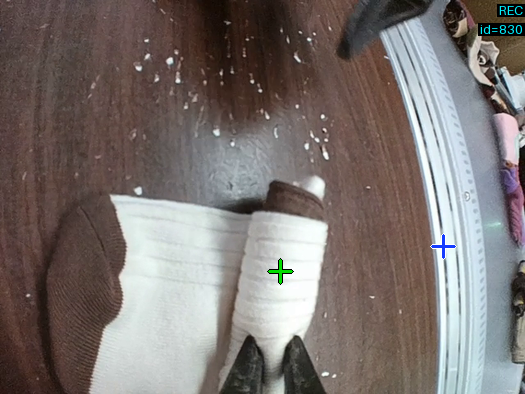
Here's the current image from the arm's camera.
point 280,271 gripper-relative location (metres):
right: 0.00, up: 0.03, forward: 0.01
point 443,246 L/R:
right
